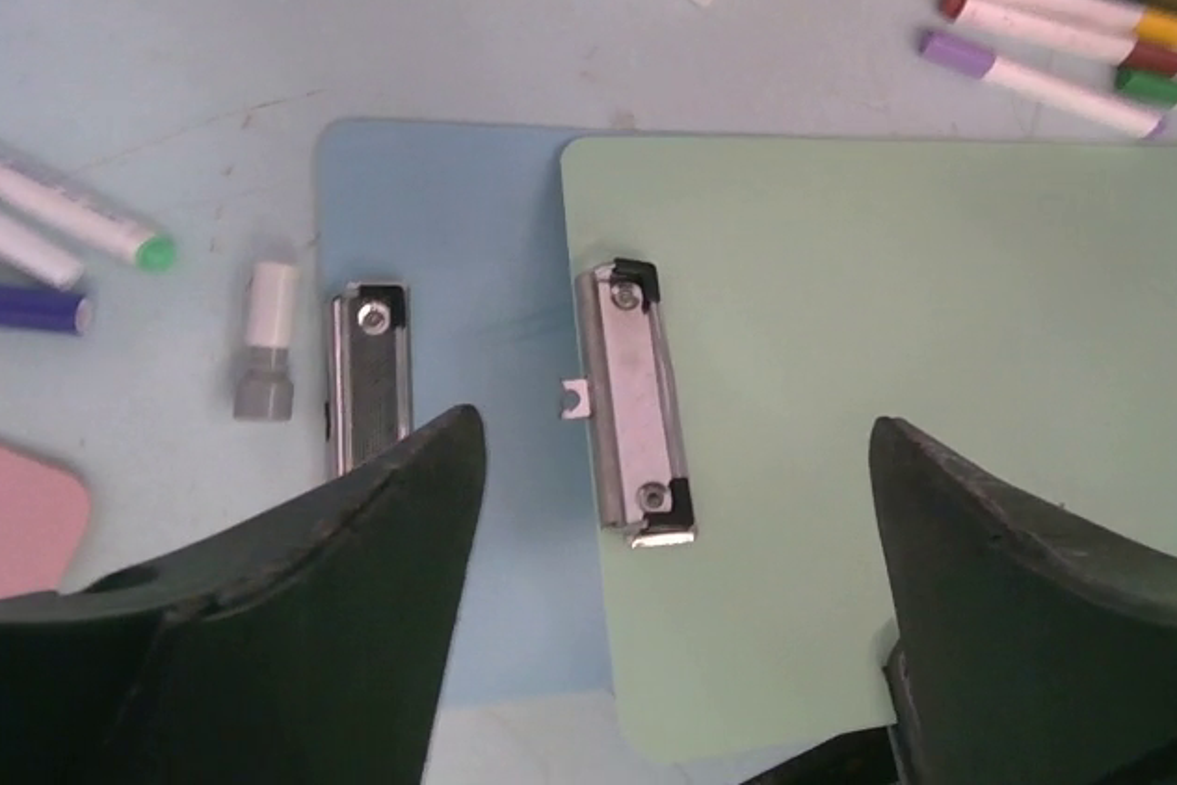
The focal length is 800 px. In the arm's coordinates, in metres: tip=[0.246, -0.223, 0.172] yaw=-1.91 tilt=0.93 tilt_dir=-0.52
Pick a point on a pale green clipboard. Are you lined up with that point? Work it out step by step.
Pale green clipboard: at (1016, 292)
Spot straight below the gripper: (601, 405)
Gap right in the image ≈ 0.191 m
Gap up in the image ≈ 0.043 m
Image right, in the arm's axes = (cos(yaw), sin(yaw)) = (cos(-1.91), sin(-1.91)) = (-0.333, -0.943)
Image up, in the arm's axes = (-sin(yaw), cos(yaw)) = (0.943, -0.333)
Move = gap right * image right + gap up * image up = 0.191 * (-0.333, -0.943) + 0.043 * (0.943, -0.333) = (-0.023, -0.194) m
Target = tip + move = (0.246, -0.223) + (-0.023, -0.194) = (0.223, -0.417) m
Length of the move = sqrt((-0.023)^2 + (-0.194)^2) = 0.195 m
Lined up (within 0.02 m)? 0.195 >= 0.02, so no
